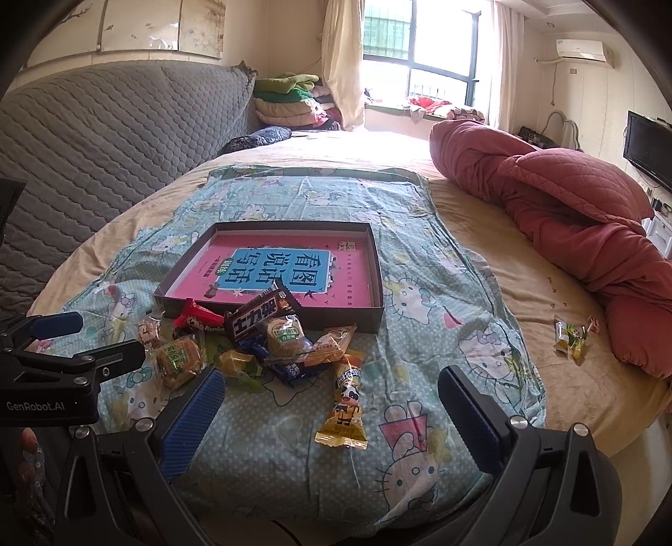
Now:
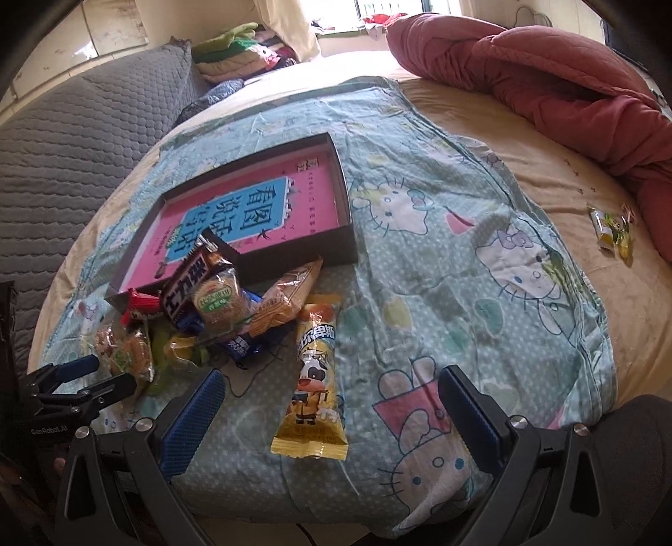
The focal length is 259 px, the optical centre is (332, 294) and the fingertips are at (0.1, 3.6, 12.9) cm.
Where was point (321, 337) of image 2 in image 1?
[355, 375]
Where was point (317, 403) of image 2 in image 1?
[353, 412]
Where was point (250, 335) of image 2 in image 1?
[305, 364]
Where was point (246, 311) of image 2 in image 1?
[305, 347]
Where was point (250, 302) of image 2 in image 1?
[306, 342]
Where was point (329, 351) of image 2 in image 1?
[359, 385]
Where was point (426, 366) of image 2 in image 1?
[416, 407]
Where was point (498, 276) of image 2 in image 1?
[471, 361]
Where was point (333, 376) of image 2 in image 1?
[361, 400]
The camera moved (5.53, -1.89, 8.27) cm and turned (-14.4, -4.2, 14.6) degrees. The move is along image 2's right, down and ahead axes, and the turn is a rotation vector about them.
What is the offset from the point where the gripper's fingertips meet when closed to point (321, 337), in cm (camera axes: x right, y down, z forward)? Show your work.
In image 1: (355, 375)
Lens distortion: small
With the camera's turn undone = (355, 375) rotated by (14.4, 4.2, -14.6) degrees = (384, 298)
Shift in x = 384 − 321 = 63 px
Pixels from centre = 384 − 332 = 52 px
Depth = (focal length × move right − pixels from centre × move ahead) / shift = (259 × 5.53 − 52 × 8.27) / 63 = (1432.27 − 430.04) / 63 = 1002.23 / 63 = 15.9 cm
Right of the camera = (x − centre x) × depth / focal length = (321 − 332) × 15.9 / 259 = -0.7 cm
Down from the camera = (y − centre y) × depth / focal length = (337 − 294) × 15.9 / 259 = 2.6 cm
Offset = (right, down, depth) − fingertips = (-0.7, 2.6, 15.9) − (0.1, 3.6, 12.9) = (-0.8, -1.0, 3.0) cm
Between the fingers? no
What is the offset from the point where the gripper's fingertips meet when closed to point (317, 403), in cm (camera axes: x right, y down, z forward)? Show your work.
In image 1: (353, 412)
Lens distortion: small
With the camera's turn undone = (353, 412) rotated by (14.4, 4.2, -14.6) degrees = (389, 331)
Shift in x = 389 − 317 = 72 px
Pixels from centre = 389 − 332 = 57 px
Depth = (focal length × move right − pixels from centre × move ahead) / shift = (259 × 5.53 − 57 × 8.27) / 72 = (1432.27 − 471.39) / 72 = 960.88 / 72 = 13.3 cm
Right of the camera ≈ -0.8 cm
Down from the camera ≈ 6.0 cm
Offset = (right, down, depth) − fingertips = (-0.8, 6.0, 13.3) − (0.1, 3.6, 12.9) = (-0.9, 2.4, 0.4) cm
Between the fingers? no
